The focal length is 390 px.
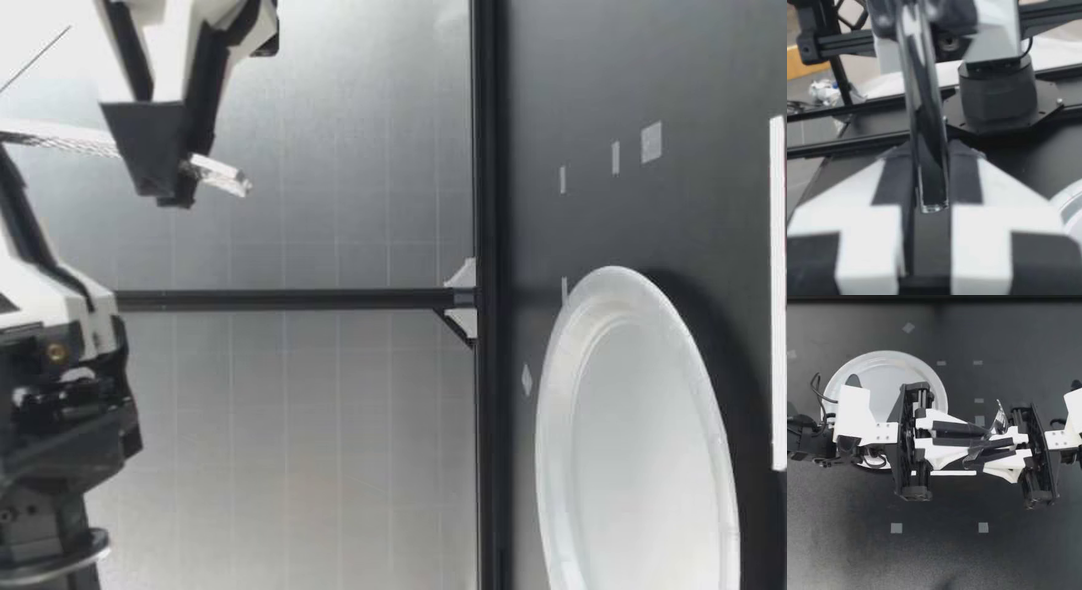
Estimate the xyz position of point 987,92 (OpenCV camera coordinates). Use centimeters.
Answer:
(8.2, -8.4, 60.8)

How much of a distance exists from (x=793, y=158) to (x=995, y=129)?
0.396 m

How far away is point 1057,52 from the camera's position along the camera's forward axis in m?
0.893

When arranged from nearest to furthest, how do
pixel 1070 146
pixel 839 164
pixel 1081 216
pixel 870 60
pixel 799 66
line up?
pixel 1081 216, pixel 1070 146, pixel 839 164, pixel 870 60, pixel 799 66

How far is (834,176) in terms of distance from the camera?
0.645m

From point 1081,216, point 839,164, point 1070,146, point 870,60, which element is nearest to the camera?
point 1081,216

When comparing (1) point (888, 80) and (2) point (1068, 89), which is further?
(1) point (888, 80)

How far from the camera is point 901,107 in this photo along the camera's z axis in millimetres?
840

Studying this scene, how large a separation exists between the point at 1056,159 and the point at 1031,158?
3.5cm

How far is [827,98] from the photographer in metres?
3.197

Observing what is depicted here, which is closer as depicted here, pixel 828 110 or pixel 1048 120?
pixel 1048 120

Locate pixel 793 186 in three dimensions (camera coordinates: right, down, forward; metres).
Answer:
(-0.722, 0.197, 1.989)

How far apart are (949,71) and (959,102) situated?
0.651 feet

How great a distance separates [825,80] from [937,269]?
327.3 cm

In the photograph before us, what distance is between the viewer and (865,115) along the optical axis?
2.763 feet

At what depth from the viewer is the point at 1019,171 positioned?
1.780 feet

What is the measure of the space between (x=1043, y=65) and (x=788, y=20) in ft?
11.890

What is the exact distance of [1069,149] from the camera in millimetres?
563

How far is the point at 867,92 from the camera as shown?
894mm

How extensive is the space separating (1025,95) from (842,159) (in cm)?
33.3

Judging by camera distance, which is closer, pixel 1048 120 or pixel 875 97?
pixel 1048 120

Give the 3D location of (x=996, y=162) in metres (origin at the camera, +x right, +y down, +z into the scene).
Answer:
(0.091, 0.023, 0.573)

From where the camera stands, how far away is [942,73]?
88.9 centimetres
